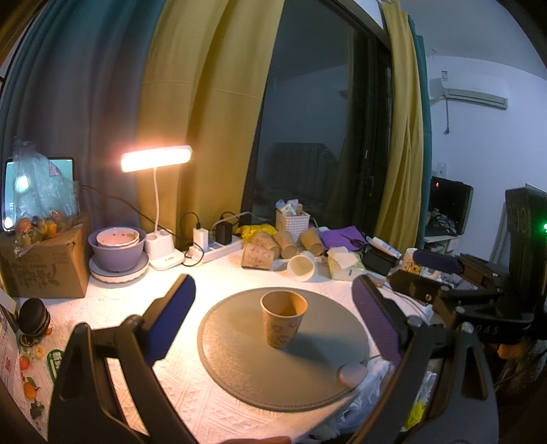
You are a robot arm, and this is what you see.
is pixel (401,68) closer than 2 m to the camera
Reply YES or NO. YES
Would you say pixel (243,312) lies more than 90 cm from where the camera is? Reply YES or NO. NO
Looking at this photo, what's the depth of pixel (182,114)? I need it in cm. about 44.7 cm
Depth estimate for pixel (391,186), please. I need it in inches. about 43.6 in
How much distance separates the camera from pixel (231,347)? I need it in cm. about 29.2 cm
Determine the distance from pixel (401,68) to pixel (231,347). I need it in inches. about 62.8 in
